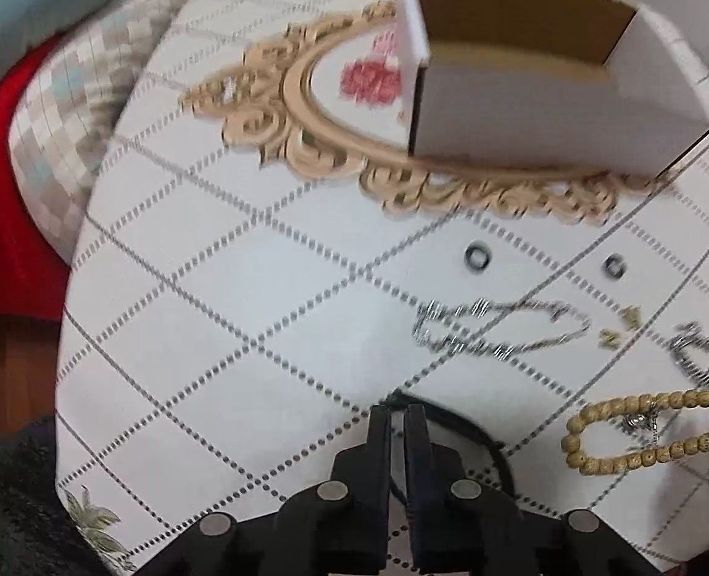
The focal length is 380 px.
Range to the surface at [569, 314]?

17.3 cm

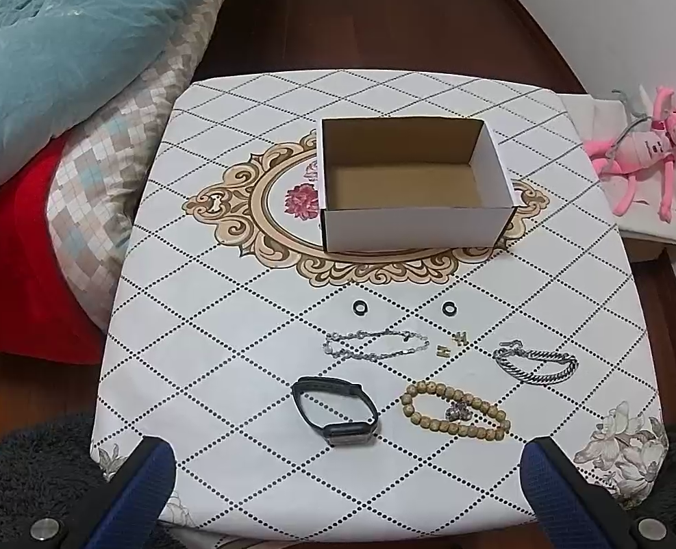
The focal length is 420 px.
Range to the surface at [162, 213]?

43.9 cm

